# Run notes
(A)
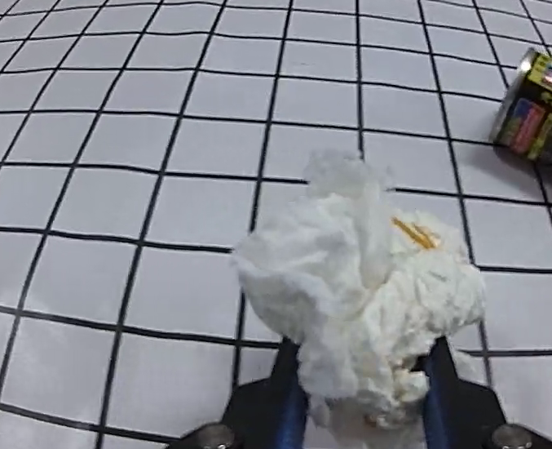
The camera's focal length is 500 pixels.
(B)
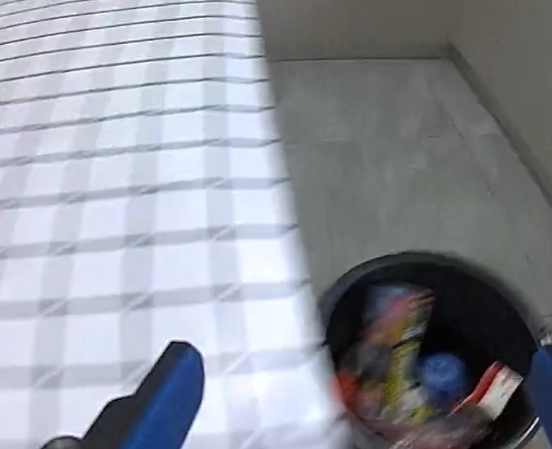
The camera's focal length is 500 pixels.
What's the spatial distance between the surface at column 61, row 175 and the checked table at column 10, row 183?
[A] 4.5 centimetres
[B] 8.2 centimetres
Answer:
A
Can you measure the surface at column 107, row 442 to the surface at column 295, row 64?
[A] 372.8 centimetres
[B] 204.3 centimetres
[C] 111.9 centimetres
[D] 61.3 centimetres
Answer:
B
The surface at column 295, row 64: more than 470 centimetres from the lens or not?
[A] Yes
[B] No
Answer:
B
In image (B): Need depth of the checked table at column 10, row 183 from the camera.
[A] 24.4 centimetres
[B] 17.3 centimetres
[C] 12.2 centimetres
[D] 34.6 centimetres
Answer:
D
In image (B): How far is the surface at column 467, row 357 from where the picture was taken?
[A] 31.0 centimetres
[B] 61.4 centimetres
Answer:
B
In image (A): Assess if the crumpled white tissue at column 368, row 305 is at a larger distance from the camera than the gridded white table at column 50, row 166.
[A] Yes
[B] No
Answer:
B
